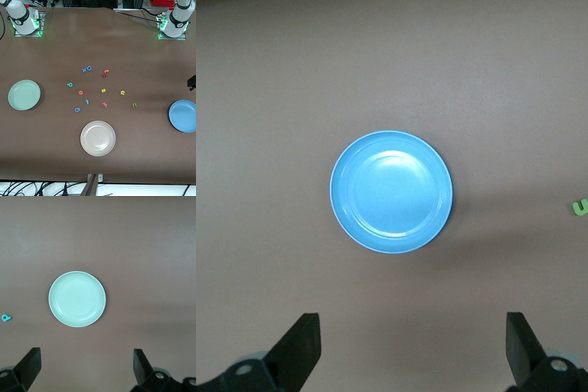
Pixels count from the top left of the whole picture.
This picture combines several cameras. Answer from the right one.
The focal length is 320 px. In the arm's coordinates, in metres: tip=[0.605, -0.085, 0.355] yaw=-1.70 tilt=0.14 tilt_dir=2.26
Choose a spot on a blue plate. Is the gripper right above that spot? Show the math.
Blue plate: pixel (392, 192)
Spot straight below the gripper: (448, 196)
Offset right in the image ~ -0.093 m
Offset up in the image ~ 0.004 m
Image right, in the arm's axes = (cos(yaw), sin(yaw)) = (cos(-1.70), sin(-1.70)) = (-0.129, -0.992)
Image up, in the arm's axes = (-sin(yaw), cos(yaw)) = (0.992, -0.129)
Move = offset right * image right + offset up * image up = -0.093 * (-0.129, -0.992) + 0.004 * (0.992, -0.129) = (0.016, 0.092) m
Goal = tip + move = (0.605, -0.085) + (0.016, 0.092) = (0.621, 0.007) m
Length of the move = sqrt(0.016**2 + 0.092**2) = 0.093 m
Lined up (within 0.02 m)? 0.093 >= 0.02, so no
